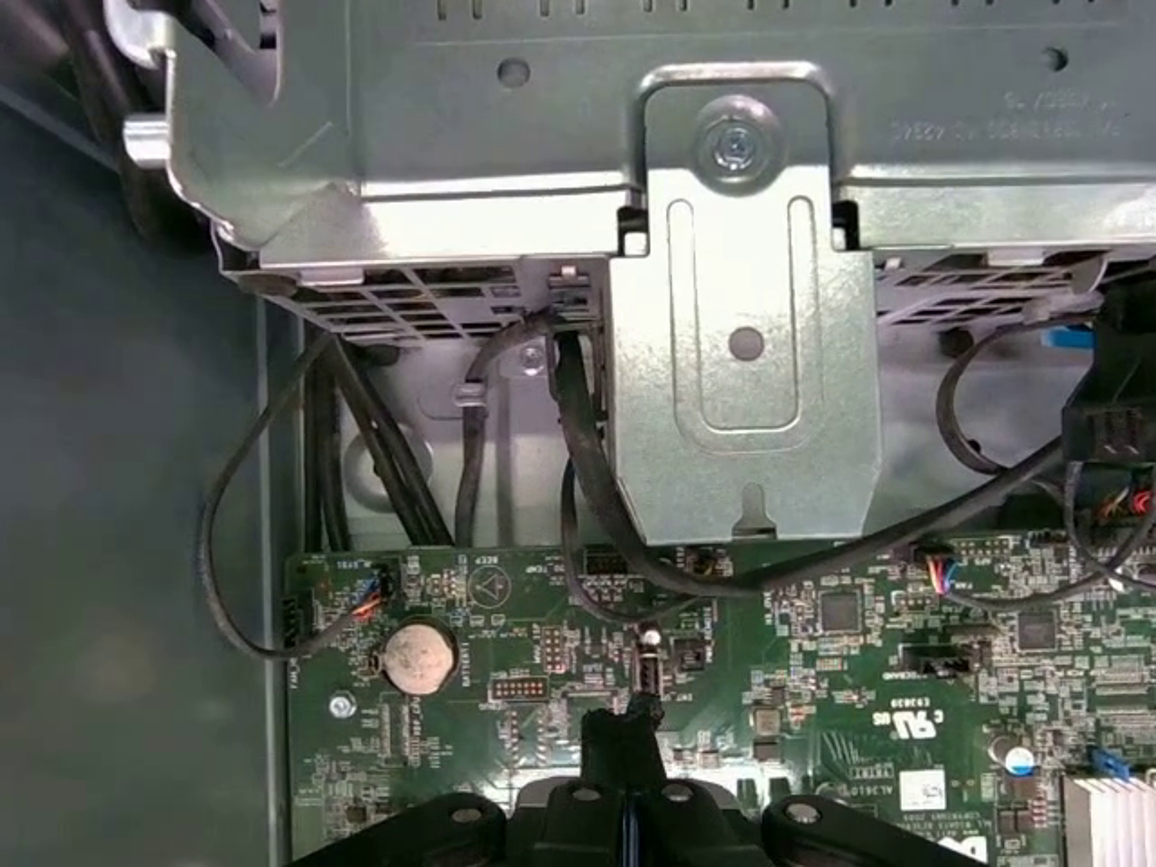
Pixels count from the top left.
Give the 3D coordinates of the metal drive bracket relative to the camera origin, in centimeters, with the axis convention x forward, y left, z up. (13.0, -3.1, 1.2)
